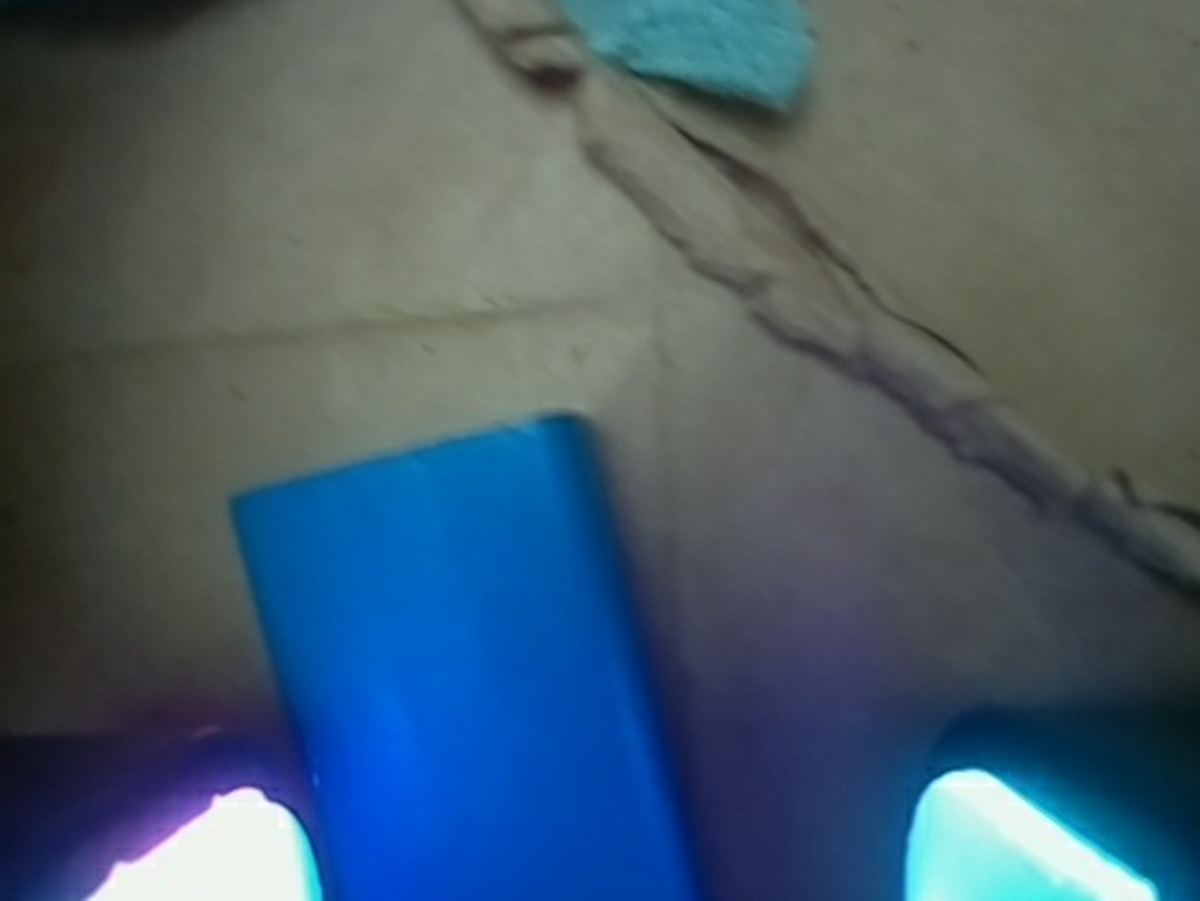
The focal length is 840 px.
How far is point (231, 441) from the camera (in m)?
0.090
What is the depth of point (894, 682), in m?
0.085
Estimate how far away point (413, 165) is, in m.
0.087
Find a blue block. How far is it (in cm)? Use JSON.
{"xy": [439, 590], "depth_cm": 8.2}
